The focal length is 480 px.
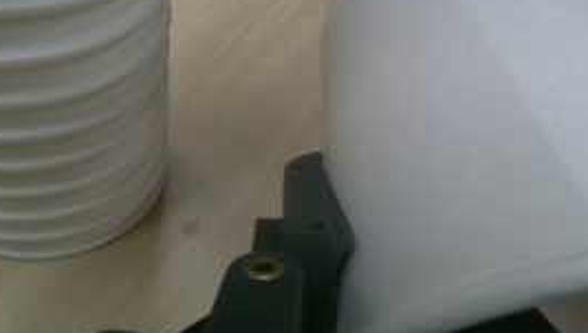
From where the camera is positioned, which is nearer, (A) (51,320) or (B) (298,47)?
(A) (51,320)

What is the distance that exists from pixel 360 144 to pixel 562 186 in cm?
3.8

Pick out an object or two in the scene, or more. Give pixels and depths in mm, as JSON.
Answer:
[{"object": "cup", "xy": [531, 120], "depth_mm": 67}]

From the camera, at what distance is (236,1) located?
302 mm

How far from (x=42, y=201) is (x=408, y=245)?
12.0cm

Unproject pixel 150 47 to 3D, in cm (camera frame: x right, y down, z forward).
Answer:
(-4.1, -3.4, 13.7)

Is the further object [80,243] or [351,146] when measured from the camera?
[80,243]

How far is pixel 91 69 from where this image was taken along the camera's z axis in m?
0.122

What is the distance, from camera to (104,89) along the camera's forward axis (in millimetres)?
129

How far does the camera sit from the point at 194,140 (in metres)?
0.222

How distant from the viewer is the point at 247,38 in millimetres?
279

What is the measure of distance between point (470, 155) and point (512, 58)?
0.017 m

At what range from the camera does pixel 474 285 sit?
6.4cm

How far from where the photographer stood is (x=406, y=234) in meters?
0.075

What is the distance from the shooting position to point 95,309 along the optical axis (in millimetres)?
165

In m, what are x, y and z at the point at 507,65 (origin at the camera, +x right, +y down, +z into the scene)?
(0.033, -0.015, 0.073)

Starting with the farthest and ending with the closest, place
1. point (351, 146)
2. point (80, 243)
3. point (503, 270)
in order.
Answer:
point (80, 243) → point (351, 146) → point (503, 270)
